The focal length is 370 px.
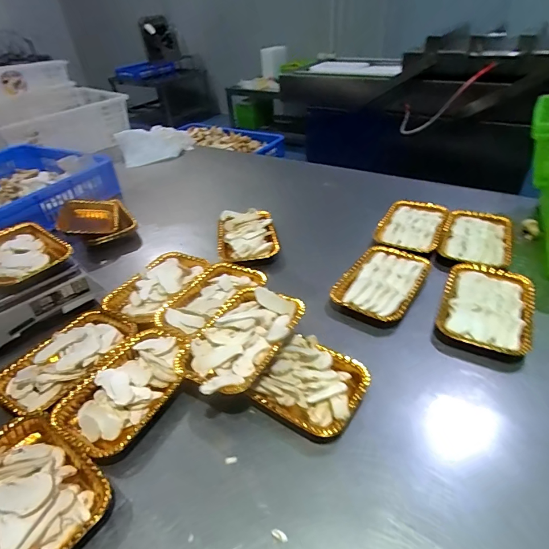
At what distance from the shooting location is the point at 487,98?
5.409ft

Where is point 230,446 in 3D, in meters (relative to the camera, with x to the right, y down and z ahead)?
(-0.052, 0.206, 0.446)

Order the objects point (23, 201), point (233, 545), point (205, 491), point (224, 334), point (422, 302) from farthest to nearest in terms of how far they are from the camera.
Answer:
point (23, 201) → point (422, 302) → point (224, 334) → point (205, 491) → point (233, 545)

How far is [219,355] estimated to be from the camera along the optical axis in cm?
49.6

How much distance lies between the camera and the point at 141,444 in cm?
44.9

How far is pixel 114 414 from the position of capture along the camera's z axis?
46.5cm

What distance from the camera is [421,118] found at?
1844 mm

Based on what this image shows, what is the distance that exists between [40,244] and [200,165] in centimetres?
69.6

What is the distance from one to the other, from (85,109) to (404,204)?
1.126 meters

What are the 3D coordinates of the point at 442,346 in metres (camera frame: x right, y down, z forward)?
(0.246, 0.106, 0.546)

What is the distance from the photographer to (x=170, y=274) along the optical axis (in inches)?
27.19

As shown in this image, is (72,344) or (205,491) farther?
(72,344)

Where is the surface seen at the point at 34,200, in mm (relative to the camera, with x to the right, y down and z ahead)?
(-553, -170, 856)

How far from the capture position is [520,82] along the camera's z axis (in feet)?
5.109

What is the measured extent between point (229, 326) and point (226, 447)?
0.158 metres

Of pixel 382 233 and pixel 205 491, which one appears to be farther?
pixel 382 233

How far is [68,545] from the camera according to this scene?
352mm

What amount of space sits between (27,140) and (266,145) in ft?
2.850

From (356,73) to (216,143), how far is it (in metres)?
1.402

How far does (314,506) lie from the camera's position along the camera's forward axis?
38.4cm

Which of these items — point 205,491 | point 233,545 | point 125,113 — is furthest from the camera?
point 125,113

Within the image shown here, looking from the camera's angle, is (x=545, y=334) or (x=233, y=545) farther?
(x=545, y=334)

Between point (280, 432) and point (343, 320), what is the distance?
0.716ft
